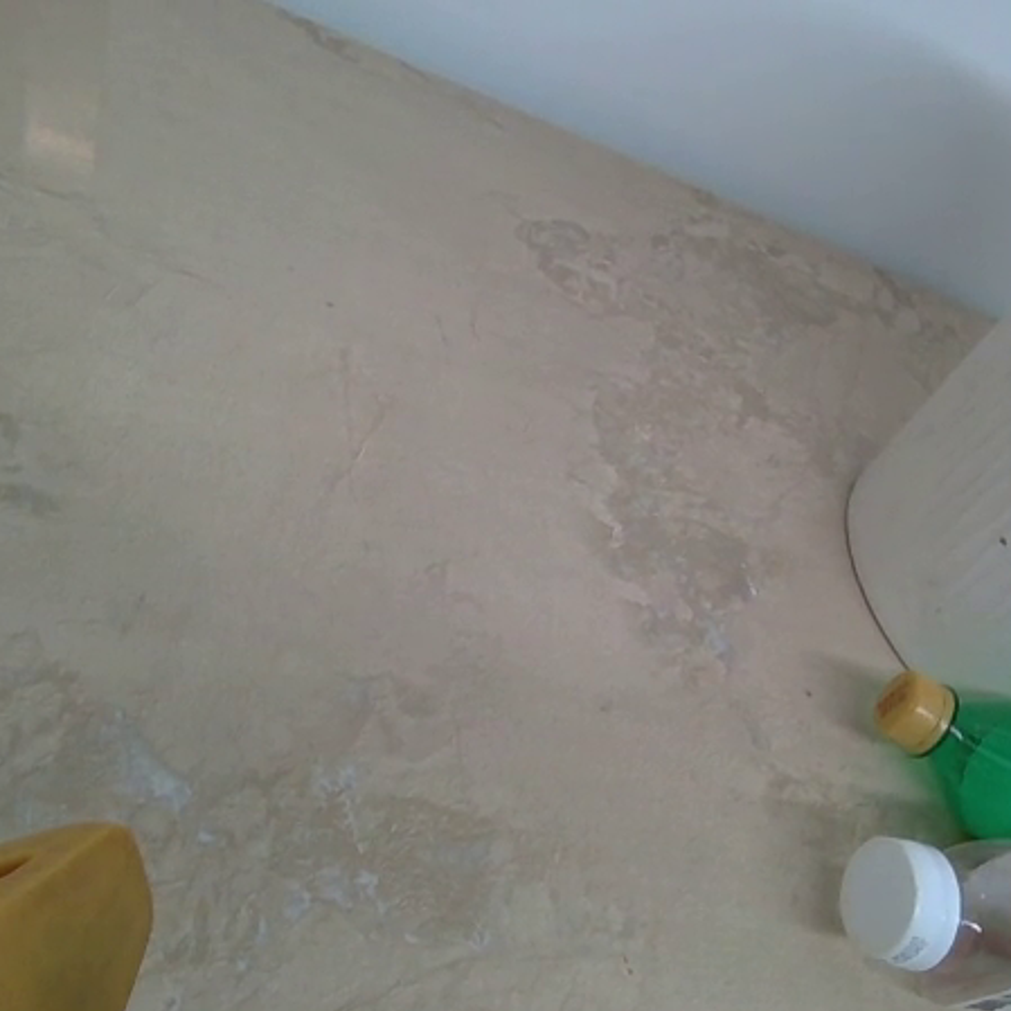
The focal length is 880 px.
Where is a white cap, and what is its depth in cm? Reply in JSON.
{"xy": [899, 883], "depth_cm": 28.2}
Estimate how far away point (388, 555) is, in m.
0.33
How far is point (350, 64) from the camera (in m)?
0.53
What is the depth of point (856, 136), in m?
0.63
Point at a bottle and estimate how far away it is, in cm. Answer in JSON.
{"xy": [1009, 759], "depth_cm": 34.1}
